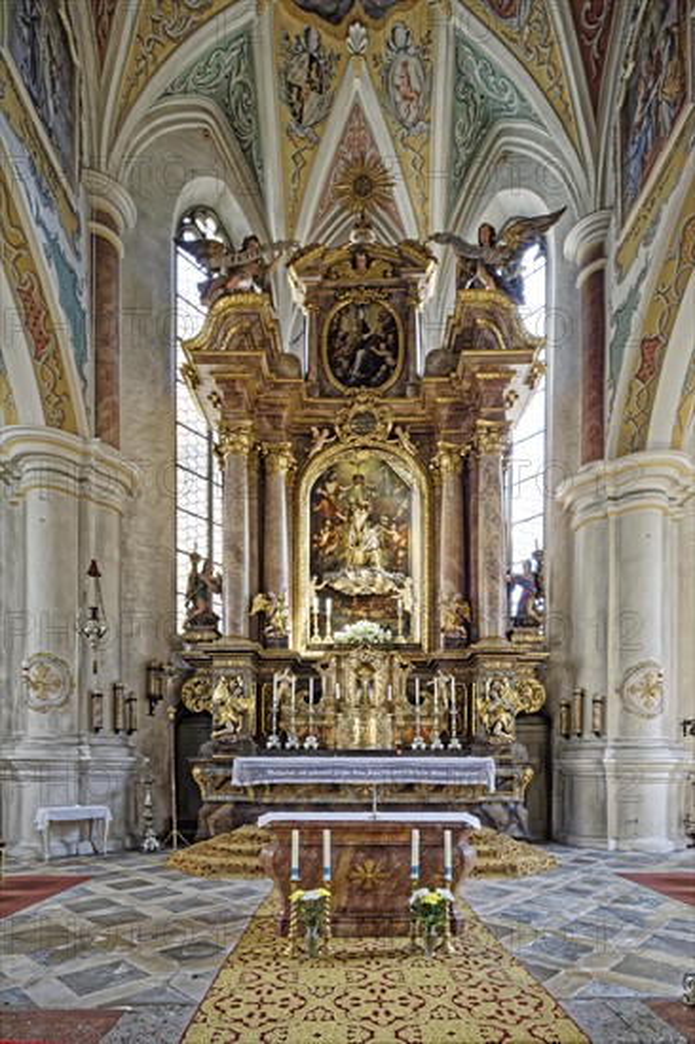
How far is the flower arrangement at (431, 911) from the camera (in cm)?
544.1
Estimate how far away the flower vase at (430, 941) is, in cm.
556.6
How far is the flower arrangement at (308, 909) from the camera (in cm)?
553.9
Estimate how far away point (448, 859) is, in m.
5.73
